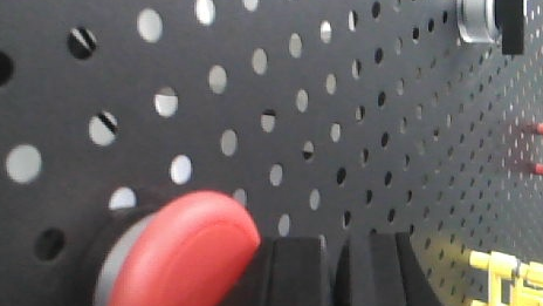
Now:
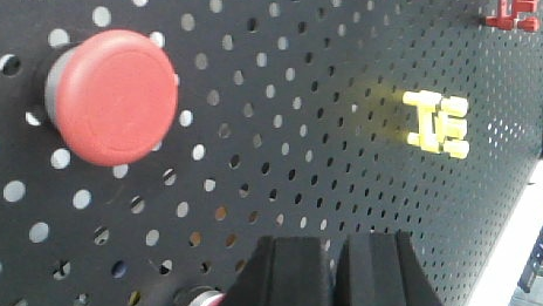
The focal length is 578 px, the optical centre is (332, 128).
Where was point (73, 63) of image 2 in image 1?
[141, 244]
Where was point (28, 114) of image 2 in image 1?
out of view
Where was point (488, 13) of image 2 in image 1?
[539, 161]
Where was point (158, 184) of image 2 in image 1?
out of view
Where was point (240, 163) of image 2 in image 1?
out of view
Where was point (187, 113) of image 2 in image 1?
hidden
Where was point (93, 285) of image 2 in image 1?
out of view
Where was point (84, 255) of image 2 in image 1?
out of view
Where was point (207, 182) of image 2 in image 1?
out of view
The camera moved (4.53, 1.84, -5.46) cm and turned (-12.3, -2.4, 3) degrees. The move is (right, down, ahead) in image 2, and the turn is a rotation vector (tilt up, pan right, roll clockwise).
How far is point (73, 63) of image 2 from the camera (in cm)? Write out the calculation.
Match in image 1: (141, 244)
Lens distortion: small
Without the rotation = (141, 244) rotated by (12.3, 2.4, -3) degrees = (174, 127)
Shift in x = 174 - 73 = 101 px
Pixels from centre = 174 - 332 = -158 px
Depth = (focal length × move right - pixels from centre × move ahead) / shift = (578 × 4.53 - (-158) × (-5.46)) / 101 = (2618.34 - 862.68) / 101 = 1755.66 / 101 = 17.4 cm
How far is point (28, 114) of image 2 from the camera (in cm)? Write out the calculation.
Match in image 1: out of view, so can't triangulate
Depth ≈ 17.4 cm
